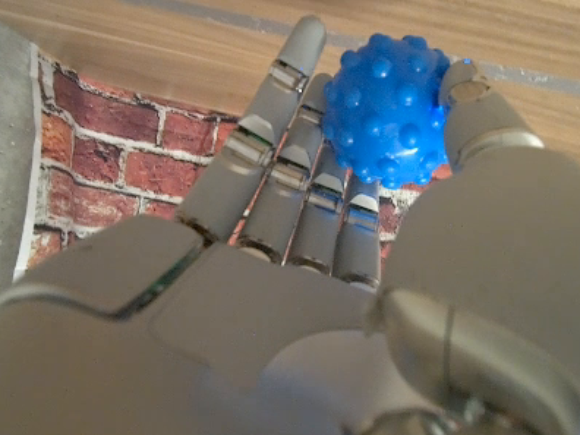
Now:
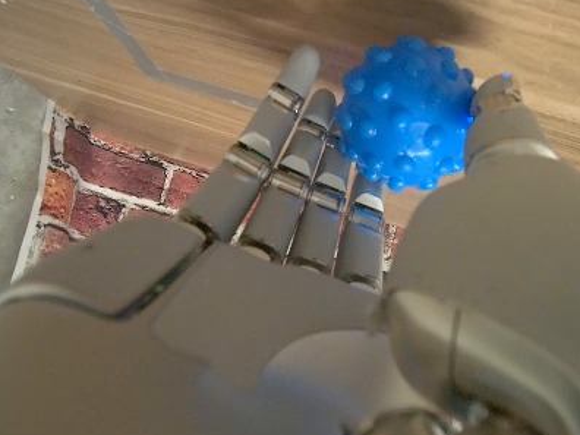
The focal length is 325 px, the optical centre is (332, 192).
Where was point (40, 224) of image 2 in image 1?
[43, 166]
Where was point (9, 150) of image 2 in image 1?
[1, 96]
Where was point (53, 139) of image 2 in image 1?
[42, 84]
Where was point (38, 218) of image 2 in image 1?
[41, 161]
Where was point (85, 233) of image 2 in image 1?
[89, 178]
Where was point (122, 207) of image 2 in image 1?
[120, 151]
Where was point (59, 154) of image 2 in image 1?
[50, 99]
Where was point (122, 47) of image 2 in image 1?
out of view
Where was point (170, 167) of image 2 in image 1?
[162, 109]
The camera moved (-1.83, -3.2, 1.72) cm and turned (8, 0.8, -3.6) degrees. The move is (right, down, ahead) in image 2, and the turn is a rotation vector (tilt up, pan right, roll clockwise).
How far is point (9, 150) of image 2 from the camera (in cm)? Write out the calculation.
In image 1: (1, 96)
Lens distortion: small, but non-square pixels can throw off triangulation
Estimated depth ~ 39.3 cm
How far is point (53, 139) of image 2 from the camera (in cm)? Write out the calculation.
In image 1: (42, 84)
Lens distortion: small, but non-square pixels can throw off triangulation
Estimated depth ~ 42.9 cm
